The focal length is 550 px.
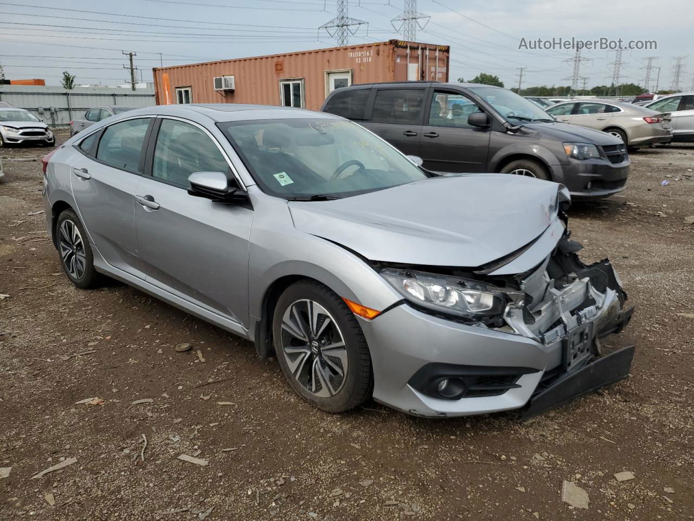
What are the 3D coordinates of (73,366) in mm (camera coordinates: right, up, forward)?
(-1771, -683, 3568)

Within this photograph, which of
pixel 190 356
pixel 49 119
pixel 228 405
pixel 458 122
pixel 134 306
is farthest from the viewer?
pixel 49 119

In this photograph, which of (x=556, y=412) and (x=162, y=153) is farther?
(x=162, y=153)

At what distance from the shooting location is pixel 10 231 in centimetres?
722

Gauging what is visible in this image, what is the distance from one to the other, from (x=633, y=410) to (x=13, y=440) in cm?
323

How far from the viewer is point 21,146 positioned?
1992 cm

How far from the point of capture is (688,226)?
7219 millimetres

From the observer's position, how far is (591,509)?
2.27m

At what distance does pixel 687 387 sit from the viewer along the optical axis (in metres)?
3.18

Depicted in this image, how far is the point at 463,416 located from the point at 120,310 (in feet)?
9.92

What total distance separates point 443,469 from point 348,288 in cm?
94

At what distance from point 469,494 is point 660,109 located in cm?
1800

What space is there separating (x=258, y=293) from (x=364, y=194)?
2.79 ft

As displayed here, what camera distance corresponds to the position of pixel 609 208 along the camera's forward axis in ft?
27.5

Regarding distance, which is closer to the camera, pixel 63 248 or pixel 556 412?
pixel 556 412

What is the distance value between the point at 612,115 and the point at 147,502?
16.1m

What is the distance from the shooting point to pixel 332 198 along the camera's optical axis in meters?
3.14

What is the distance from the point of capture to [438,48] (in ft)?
47.1

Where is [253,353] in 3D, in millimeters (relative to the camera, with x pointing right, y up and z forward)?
(-628, -625, 3701)

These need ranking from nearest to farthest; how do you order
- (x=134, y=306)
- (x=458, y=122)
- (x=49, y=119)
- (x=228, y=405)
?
(x=228, y=405) → (x=134, y=306) → (x=458, y=122) → (x=49, y=119)

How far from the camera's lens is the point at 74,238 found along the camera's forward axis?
4.69m

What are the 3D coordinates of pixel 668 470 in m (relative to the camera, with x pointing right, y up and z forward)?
(1.45, -0.95, 2.48)

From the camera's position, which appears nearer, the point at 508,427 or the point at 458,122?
the point at 508,427
